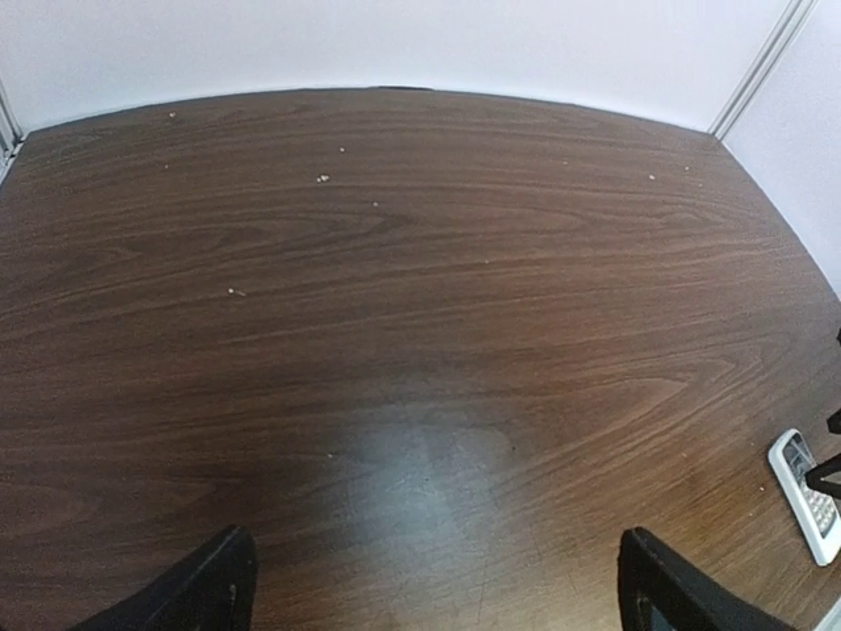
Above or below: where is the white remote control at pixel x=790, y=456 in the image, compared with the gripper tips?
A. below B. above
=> B
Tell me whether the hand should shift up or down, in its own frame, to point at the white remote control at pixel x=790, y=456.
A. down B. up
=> A
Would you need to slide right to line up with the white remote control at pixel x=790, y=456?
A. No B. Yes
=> B
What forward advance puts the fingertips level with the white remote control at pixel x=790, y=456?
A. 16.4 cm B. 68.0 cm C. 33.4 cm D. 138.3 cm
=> A
